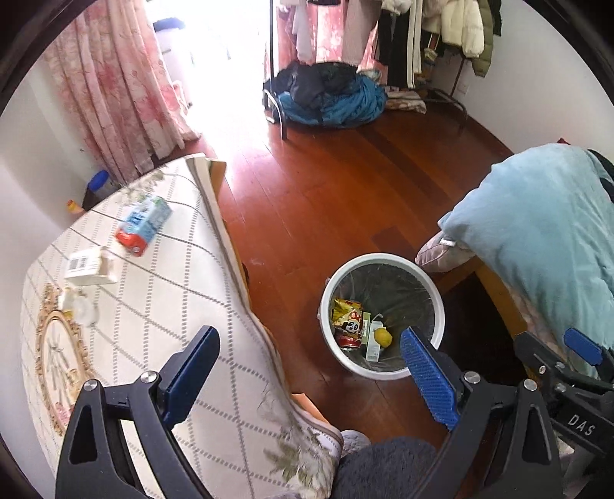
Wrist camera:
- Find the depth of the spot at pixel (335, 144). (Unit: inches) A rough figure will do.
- 41 in.
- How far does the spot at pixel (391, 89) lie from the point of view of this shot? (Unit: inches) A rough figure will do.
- 51 in.
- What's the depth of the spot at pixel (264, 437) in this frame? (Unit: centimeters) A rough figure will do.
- 18 cm.
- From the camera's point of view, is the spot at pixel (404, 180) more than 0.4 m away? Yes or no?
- Yes.
